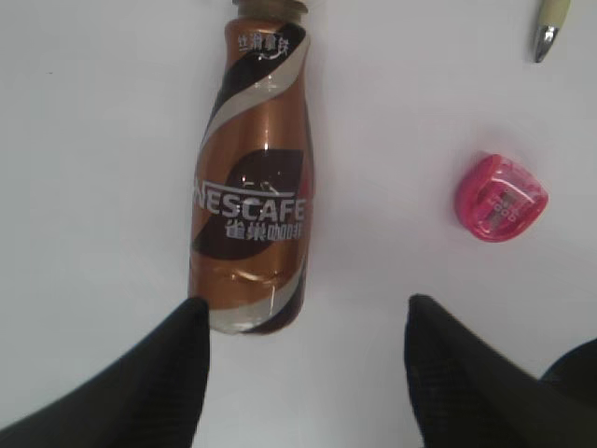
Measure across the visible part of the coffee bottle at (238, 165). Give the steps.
Actual size ≈ 5.0 cm
Opposite edges: (197, 163), (312, 169)
Size in the image = √((312 - 197)² + (169 - 163)²) = 115 px
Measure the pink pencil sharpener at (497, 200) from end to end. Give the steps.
Actual size ≈ 4.0 cm
Opposite edges: (469, 229), (527, 171)
Size in the image = √((527 - 469)² + (229 - 171)²) = 82 px
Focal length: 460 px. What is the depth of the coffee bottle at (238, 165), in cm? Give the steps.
Distance from the camera = focal length · actual size / size in the image = 460 · 5.0 / 115 = 20.0 cm
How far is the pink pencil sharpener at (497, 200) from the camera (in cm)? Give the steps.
Distance from the camera = focal length · actual size / size in the image = 460 · 4.0 / 82 = 22.4 cm
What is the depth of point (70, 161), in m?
0.246
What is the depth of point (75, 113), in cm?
24.0
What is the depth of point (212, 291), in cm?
20.1
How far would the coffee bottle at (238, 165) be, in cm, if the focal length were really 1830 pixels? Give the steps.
Distance from the camera = focal length · actual size / size in the image = 1830 · 5.0 / 115 = 79.6 cm
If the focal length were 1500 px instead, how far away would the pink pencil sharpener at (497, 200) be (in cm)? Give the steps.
Distance from the camera = focal length · actual size / size in the image = 1500 · 4.0 / 82 = 73.2 cm
